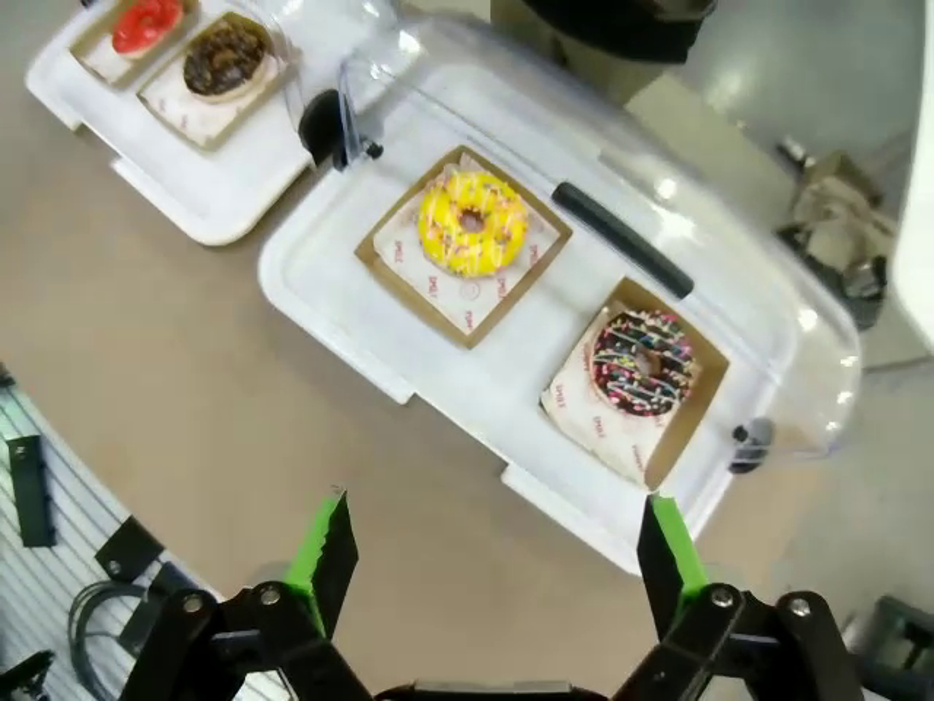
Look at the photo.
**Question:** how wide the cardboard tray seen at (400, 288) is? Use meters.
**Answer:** Around 0.134 meters, I'd say.

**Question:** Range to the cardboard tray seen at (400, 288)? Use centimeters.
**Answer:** It's about 44.7 centimeters away.

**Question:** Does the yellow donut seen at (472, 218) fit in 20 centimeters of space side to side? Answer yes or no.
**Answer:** yes

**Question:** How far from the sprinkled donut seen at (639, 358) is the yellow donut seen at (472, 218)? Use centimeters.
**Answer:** approx 19.1 centimeters

